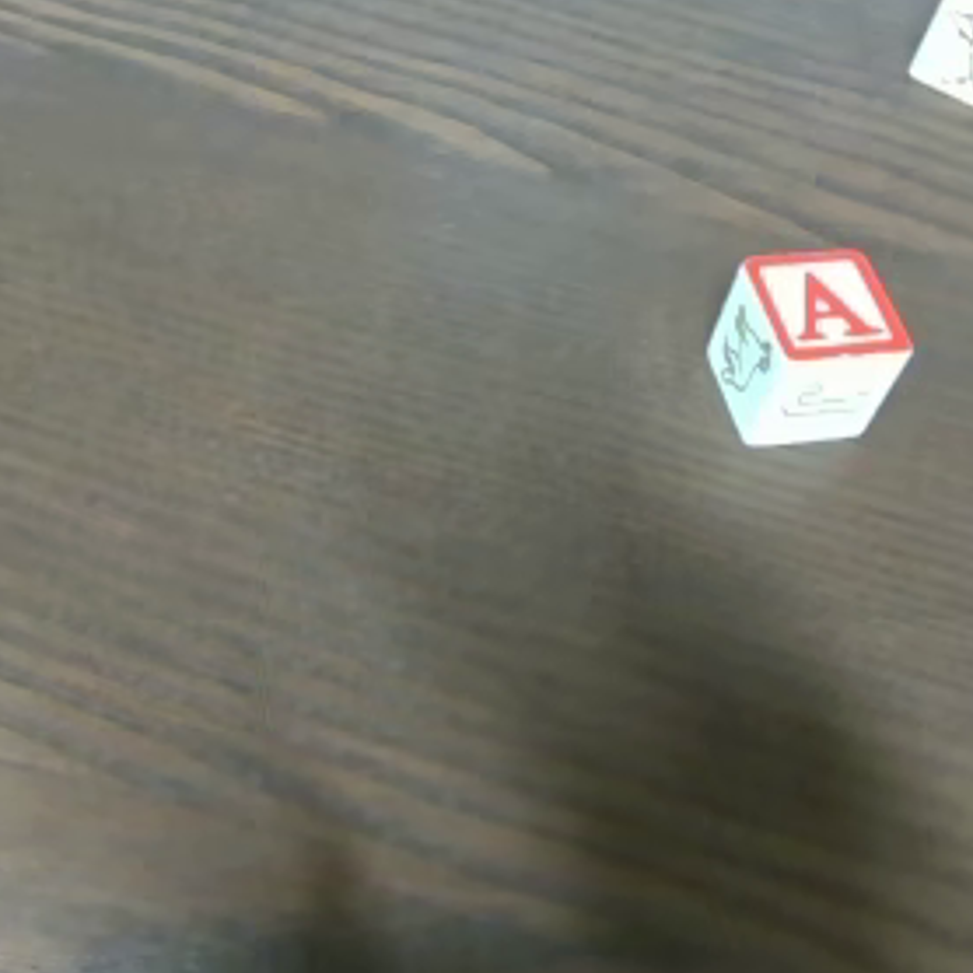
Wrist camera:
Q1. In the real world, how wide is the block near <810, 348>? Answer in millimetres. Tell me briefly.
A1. Looks like 43mm.

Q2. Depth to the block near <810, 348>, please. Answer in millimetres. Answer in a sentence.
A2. It's 231mm away.

